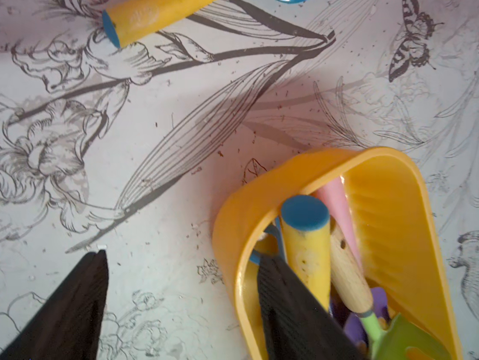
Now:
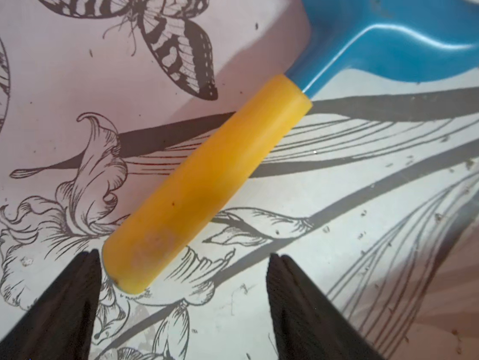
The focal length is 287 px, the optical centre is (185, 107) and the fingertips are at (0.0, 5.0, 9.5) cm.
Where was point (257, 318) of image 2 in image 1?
[169, 102]
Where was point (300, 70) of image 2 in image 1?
out of view
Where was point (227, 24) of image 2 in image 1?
out of view
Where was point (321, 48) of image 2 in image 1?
out of view
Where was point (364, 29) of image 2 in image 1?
out of view
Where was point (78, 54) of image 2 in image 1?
out of view
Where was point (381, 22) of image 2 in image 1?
out of view
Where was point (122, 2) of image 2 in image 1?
out of view
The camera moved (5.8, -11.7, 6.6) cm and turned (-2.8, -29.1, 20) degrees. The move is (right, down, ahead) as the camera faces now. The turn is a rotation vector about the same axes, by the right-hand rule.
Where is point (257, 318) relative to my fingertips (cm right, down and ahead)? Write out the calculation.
Same point in image 1: (169, 102)
Lens distortion: small
With the camera's turn undone = (169, 102) rotated by (2.8, 29.1, -20) degrees = (318, 65)
Shift in y = 65 − 318 = -253 px
Pixels from centre = 65 − 107 = -42 px
Depth = (focal length × move down − pixels from centre × move ahead) ÷ shift = (287 × (-11.7) − (-42) × 6.6) ÷ (-253) = (-3357.9 − (-277.2)) ÷ (-253) = -3080.7 ÷ (-253) = 12.2 cm
Right of the camera ≈ 3.1 cm
Down from the camera ≈ 8.4 cm
Offset = (right, down, depth) − fingertips = (3.1, 8.4, 12.2) − (0.0, 5.0, 9.5) = (3.1, 3.4, 2.7) cm
Is that point where the fingertips would close? no
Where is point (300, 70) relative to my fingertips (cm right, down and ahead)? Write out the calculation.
Same point in image 1: out of view, so can't triangulate
Depth ≈ 10.0 cm
Right of the camera = (x − centre x) × depth ÷ focal length = (300 − 185) × 10.0 ÷ 287 = 4.0 cm
Down from the camera = (y − centre y) × depth ÷ focal length = (70 − 107) × 10.0 ÷ 287 = -1.3 cm
Offset = (right, down, depth) − fingertips = (4.0, -1.3, 10.0) − (0.0, 5.0, 9.5) = (4.0, -6.3, 0.5) cm
Is that point where the fingertips would close? no
